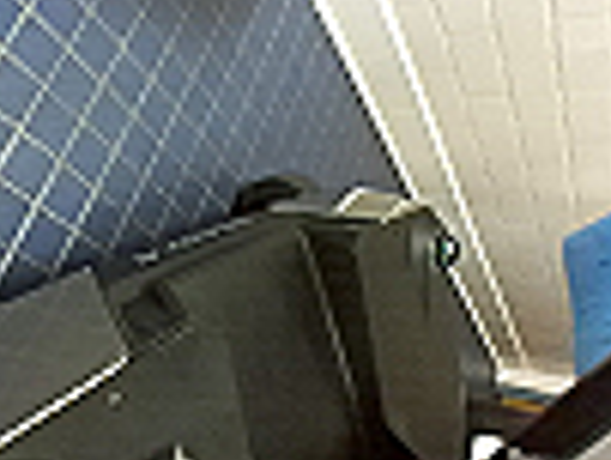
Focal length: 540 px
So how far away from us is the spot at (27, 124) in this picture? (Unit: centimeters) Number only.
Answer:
45.8
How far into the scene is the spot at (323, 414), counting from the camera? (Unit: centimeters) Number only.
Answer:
49.0
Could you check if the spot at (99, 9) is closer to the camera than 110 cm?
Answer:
Yep.
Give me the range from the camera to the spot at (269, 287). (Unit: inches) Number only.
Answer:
18.4
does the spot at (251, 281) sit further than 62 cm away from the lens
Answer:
Nope.
